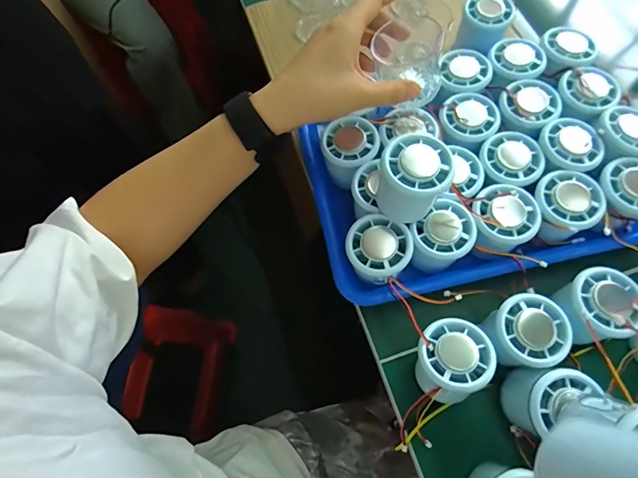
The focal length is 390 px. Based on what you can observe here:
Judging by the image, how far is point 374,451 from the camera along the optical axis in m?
0.487

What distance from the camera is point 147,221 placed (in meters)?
0.350

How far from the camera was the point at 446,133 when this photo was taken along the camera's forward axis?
0.382 m

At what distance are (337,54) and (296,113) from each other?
0.174ft

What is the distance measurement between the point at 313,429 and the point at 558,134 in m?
0.456

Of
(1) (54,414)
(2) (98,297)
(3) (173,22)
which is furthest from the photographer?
(3) (173,22)

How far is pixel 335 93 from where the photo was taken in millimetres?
308

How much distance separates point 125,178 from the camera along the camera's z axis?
336 mm

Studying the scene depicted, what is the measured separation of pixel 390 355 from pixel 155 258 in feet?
0.783

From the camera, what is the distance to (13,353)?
8.74 inches

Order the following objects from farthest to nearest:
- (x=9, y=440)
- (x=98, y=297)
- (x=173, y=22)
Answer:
(x=173, y=22) > (x=98, y=297) > (x=9, y=440)

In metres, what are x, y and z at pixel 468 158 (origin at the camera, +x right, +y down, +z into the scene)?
(0.140, -0.076, 0.366)

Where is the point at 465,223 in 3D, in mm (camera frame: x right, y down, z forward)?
(129, -14, 343)

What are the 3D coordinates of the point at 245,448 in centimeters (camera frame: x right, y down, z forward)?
(-8.6, 24.6, 45.9)

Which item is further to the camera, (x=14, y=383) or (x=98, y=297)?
(x=98, y=297)

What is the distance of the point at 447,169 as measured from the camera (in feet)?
0.981

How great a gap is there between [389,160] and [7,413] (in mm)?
286

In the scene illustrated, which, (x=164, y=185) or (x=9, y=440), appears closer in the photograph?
(x=9, y=440)

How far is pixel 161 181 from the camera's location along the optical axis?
13.19 inches

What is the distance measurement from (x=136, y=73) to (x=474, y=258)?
0.941 metres

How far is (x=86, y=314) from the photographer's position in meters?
0.281

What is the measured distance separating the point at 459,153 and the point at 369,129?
0.088m

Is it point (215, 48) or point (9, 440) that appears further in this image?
point (215, 48)
